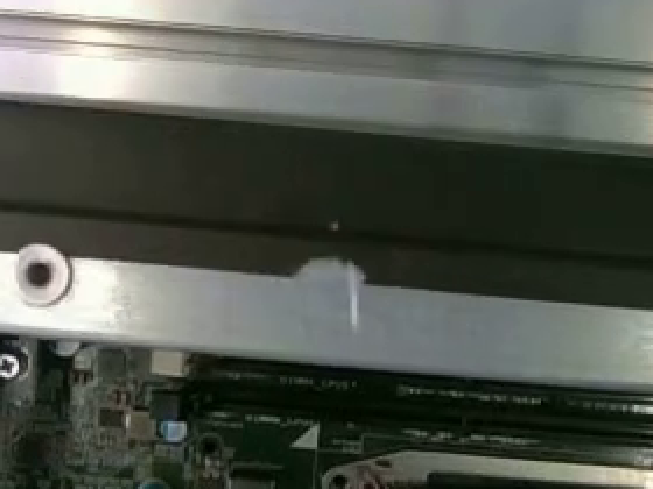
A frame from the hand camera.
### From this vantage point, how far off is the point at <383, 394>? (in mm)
227

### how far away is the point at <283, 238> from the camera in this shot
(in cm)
7

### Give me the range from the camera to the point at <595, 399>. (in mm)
225

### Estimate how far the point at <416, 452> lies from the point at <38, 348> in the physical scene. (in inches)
4

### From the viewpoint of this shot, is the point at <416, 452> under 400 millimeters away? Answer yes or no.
yes

